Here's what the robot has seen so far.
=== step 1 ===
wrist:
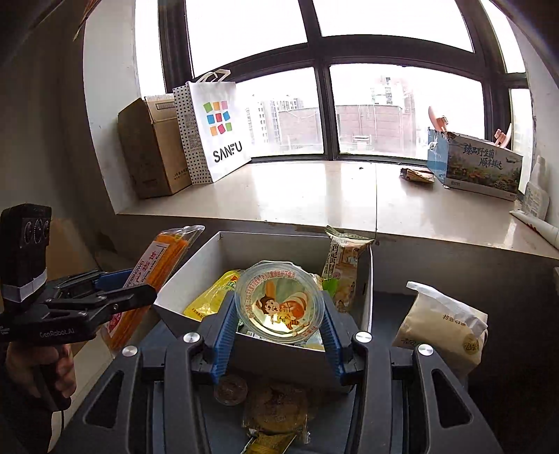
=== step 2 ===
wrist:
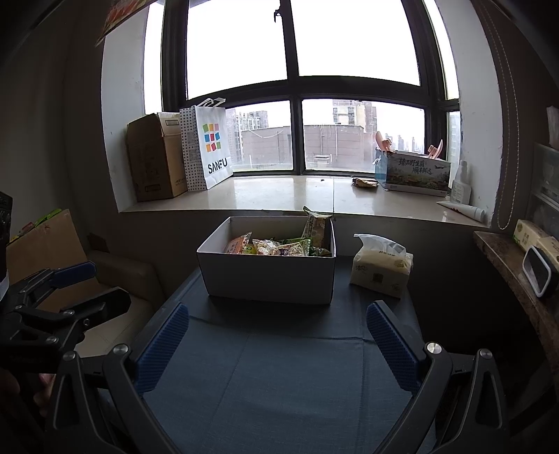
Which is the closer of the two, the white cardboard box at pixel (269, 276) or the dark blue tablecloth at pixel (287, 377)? The dark blue tablecloth
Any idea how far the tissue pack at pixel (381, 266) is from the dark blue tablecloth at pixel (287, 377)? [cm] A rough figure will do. 30 cm
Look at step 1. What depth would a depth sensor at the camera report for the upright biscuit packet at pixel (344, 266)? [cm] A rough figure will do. 29 cm
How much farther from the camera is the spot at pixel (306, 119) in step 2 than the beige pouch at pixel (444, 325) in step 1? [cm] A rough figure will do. 76 cm
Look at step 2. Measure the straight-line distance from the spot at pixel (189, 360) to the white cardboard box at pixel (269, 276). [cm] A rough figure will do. 23 cm
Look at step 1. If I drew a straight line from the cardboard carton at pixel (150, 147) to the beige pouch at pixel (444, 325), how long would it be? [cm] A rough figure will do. 90 cm
